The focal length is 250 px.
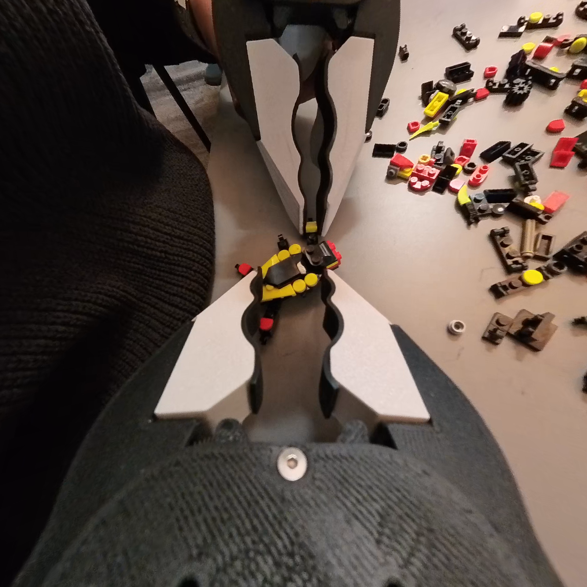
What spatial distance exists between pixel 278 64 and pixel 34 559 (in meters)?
0.182

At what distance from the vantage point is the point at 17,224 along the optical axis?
112mm

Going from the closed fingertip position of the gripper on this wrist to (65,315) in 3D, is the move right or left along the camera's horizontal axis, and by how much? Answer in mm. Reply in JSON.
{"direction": "left", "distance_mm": 114}

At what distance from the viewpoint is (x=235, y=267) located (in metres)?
0.186

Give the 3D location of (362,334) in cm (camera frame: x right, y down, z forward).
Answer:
(2.4, 1.5, 8.8)

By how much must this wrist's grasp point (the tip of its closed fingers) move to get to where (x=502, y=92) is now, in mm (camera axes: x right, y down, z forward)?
(156, -136, 31)

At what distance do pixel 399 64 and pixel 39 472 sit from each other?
0.380m

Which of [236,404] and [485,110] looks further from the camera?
[485,110]

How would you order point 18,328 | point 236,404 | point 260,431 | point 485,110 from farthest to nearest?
point 485,110, point 260,431, point 18,328, point 236,404

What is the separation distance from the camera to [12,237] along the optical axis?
111 millimetres

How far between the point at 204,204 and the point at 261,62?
104mm

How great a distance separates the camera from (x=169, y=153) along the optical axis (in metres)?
0.200

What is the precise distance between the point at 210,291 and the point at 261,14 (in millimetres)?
153

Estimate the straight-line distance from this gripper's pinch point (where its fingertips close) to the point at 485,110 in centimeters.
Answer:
18.9

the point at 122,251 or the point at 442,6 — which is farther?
the point at 442,6

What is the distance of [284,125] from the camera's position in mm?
134

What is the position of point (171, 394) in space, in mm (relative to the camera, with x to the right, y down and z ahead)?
(-33, 28, 67)

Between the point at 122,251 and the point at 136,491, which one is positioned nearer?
the point at 136,491

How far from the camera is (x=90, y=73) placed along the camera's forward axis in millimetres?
124

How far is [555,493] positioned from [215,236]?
0.794 ft

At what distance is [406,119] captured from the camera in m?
0.197

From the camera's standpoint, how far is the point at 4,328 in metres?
0.106

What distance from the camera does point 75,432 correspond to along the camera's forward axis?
5.19 inches

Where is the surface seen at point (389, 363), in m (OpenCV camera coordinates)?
(0.030, 0.022, 0.077)

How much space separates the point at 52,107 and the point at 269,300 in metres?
0.139

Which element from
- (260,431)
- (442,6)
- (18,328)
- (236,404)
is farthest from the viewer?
(442,6)

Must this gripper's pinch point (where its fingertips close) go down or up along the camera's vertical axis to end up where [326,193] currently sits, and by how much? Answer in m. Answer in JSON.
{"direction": "up", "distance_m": 0.048}
